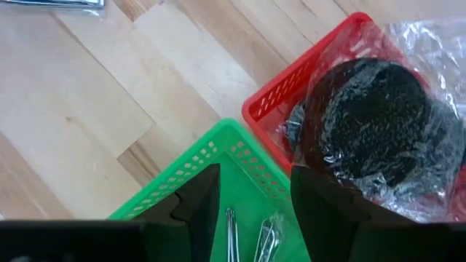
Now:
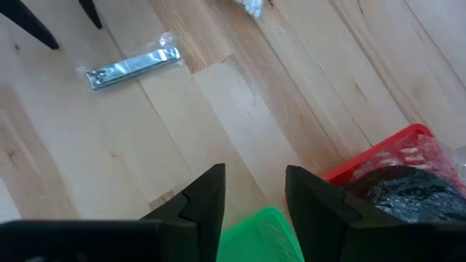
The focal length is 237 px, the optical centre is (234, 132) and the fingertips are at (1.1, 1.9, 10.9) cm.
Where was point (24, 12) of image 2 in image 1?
out of view
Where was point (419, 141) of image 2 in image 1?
[361, 30]
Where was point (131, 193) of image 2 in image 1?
[96, 153]
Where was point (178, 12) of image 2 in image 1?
out of view
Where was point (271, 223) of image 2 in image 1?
[233, 138]
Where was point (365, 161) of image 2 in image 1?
[310, 60]
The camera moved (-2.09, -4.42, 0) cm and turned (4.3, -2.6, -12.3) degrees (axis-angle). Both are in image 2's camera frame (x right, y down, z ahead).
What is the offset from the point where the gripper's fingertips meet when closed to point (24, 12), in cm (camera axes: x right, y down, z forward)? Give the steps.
Match in image 1: out of view, so can't triangulate
Depth by eye ≈ 15.4 cm
Right of the camera ≈ -13.8 cm
Down from the camera ≈ -7.8 cm
From the fingertips = (right, down, depth) − fingertips = (-13.8, -7.8, 15.4) − (1.1, 1.9, 10.9) = (-14.9, -9.7, 4.5) cm
Would closing now pinch that exact spot? no
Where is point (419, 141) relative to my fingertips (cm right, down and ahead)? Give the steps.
Match in image 1: (361, 30)
Lens distortion: small
Corrected for the turn = (361, 30) rotated by (-4.3, 2.6, 12.3) degrees = (389, 78)
Parallax in y = 78 − 141 = -63 px
Pixels from centre = 78 − 132 = -54 px
Depth = (focal length × move down − pixels from centre × move ahead) ÷ parallax = (237 × (-4.42) − (-54) × 0) ÷ (-63) = (-1047.54 − 0) ÷ (-63) = -1047.54 ÷ (-63) = 16.6 cm
Right of the camera ≈ 13.2 cm
Down from the camera ≈ 0.7 cm
From the fingertips = (right, down, depth) − fingertips = (13.2, 0.7, 16.6) − (1.1, 1.9, 10.9) = (12.1, -1.2, 5.7) cm
Would closing now pinch that exact spot? no
